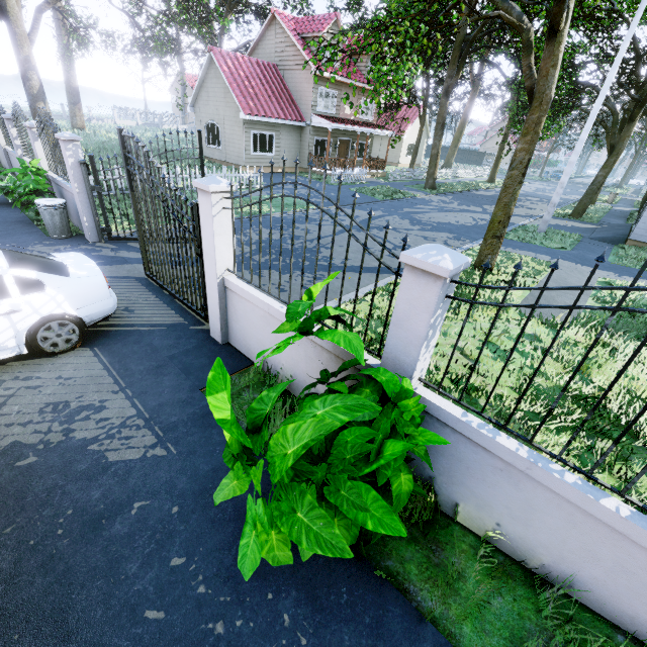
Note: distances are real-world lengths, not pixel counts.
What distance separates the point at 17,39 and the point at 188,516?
56.2ft

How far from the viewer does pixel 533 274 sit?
32.8 ft

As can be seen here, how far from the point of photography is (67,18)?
15820 mm

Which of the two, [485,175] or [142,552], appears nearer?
[142,552]

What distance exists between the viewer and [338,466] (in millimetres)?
2297

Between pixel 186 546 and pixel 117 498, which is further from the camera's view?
pixel 117 498

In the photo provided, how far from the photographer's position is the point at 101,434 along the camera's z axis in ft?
12.5

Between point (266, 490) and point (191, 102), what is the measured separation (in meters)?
27.7

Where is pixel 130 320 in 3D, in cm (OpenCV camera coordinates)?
(-348, -5, 585)

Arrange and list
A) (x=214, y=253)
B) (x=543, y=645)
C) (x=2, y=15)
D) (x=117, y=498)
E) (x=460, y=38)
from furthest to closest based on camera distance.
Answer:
(x=460, y=38)
(x=2, y=15)
(x=214, y=253)
(x=117, y=498)
(x=543, y=645)

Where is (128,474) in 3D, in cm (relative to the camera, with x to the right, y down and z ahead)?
(-206, 160, 342)

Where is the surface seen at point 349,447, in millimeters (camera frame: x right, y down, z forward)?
(186, 895, 2338)

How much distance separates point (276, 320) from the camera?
441 centimetres

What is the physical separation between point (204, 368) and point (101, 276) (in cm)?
217

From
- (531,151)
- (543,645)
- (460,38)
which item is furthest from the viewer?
(460,38)

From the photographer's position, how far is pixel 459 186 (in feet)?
96.0

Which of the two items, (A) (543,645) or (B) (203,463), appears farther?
(B) (203,463)

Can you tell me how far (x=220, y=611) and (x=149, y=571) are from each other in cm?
70

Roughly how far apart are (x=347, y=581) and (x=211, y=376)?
228 cm

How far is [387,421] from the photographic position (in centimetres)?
265

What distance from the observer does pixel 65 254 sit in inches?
218

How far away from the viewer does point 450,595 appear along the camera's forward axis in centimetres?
281

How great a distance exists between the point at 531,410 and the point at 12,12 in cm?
1906
